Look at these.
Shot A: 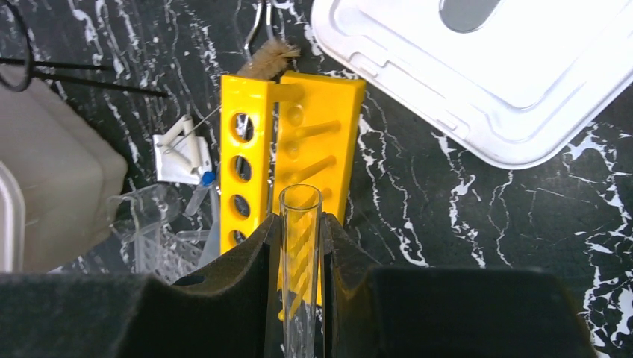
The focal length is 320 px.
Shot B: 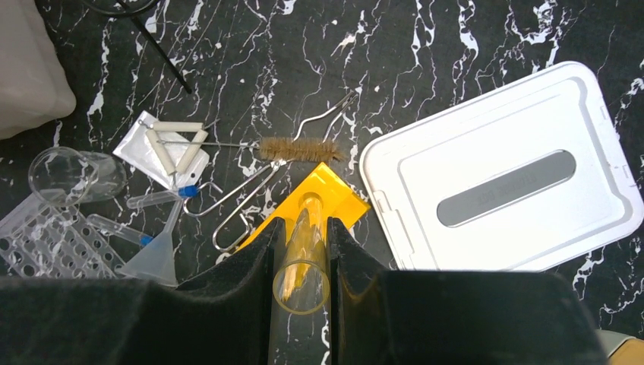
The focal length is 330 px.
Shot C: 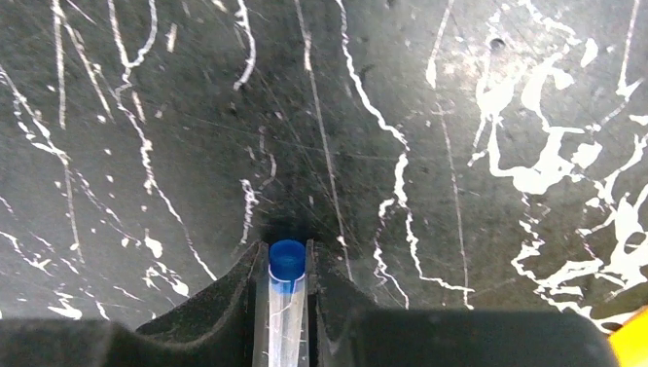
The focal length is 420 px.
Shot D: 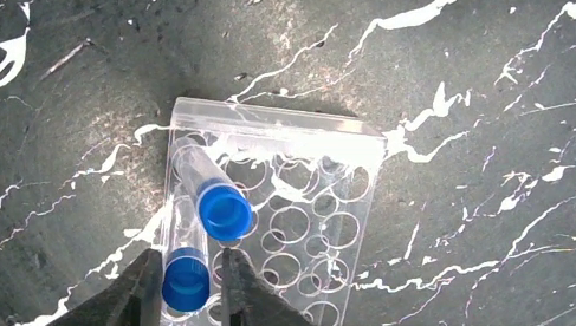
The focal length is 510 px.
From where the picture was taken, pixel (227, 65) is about 8.0 inches away.
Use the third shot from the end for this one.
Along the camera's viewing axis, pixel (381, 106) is 15.0 inches out.
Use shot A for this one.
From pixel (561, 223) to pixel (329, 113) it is 7.8 inches.
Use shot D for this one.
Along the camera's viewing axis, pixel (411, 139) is 8.8 inches out.
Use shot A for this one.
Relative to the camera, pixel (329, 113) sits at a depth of 11.1 inches.
